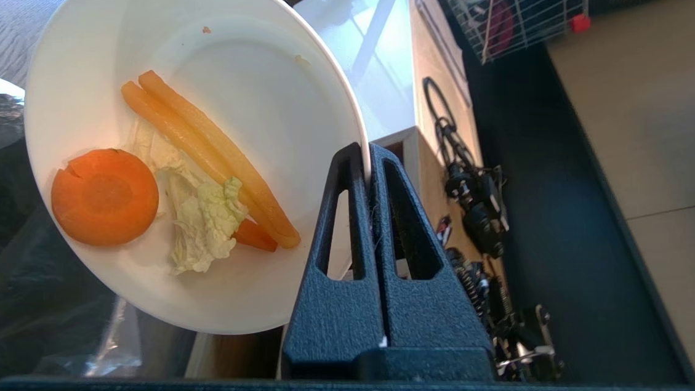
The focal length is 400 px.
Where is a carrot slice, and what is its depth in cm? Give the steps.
Location: (106, 194)
Edges: (105, 149), (105, 245)
Size in pixels = 245 − 149 = 96 px
Real size ≈ 3.6 cm
Depth = focal length × real size ÷ size in pixels = 400 × 3.6 ÷ 96 = 15.0 cm
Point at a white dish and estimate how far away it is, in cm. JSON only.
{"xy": [253, 69], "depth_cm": 15.1}
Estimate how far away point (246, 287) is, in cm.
15.6
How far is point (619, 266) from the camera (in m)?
0.663
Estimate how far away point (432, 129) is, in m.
0.509
